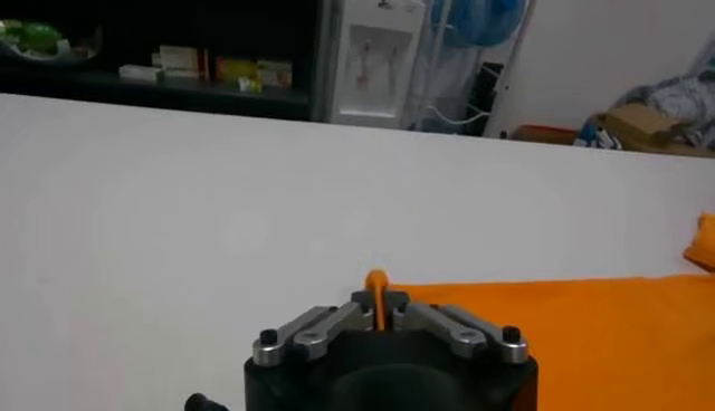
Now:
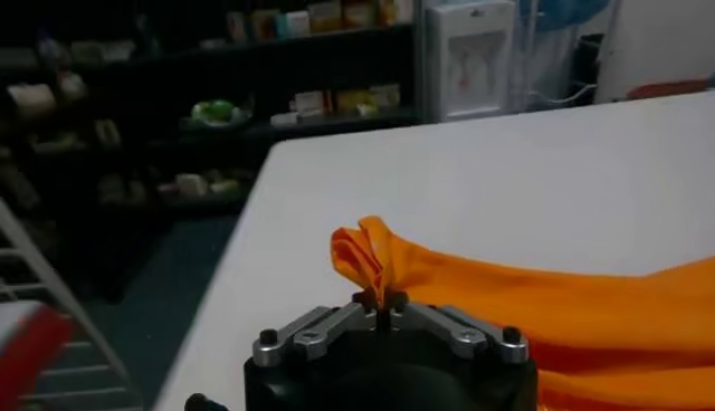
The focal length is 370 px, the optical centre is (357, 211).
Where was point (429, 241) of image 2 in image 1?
[90, 386]
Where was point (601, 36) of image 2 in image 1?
[501, 67]
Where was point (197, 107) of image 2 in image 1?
[0, 24]
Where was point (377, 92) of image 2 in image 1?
[265, 67]
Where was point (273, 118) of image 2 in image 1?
[123, 69]
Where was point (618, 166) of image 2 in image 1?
[496, 241]
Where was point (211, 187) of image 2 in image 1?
hidden
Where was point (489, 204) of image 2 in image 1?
[275, 291]
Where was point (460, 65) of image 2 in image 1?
[361, 59]
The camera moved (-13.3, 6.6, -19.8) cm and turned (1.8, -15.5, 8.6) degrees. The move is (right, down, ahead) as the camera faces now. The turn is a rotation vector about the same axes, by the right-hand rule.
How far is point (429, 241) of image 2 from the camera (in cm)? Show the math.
Same point in image 1: (90, 386)
Lens distortion: small
Without the rotation = (90, 386) rotated by (-1.8, 15.5, -8.6) degrees = (242, 404)
Shift in x = 242 - 429 = -187 px
Pixels from centre = 242 - 357 = -115 px
Depth = (focal length * move right - pixels from centre * move ahead) / shift = (370 * (-13.3) - (-115) * (-19.8)) / (-187) = (-4921 - 2277) / (-187) = -7198 / (-187) = 38.5 cm
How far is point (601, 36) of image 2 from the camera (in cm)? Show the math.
Same point in image 1: (501, 67)
Lens distortion: small
Without the rotation = (501, 67) rotated by (-1.8, 15.5, -8.6) degrees = (602, 29)
Shift in y = 29 - 36 = -7 px, too small to triangulate
Depth ≈ 168.4 cm
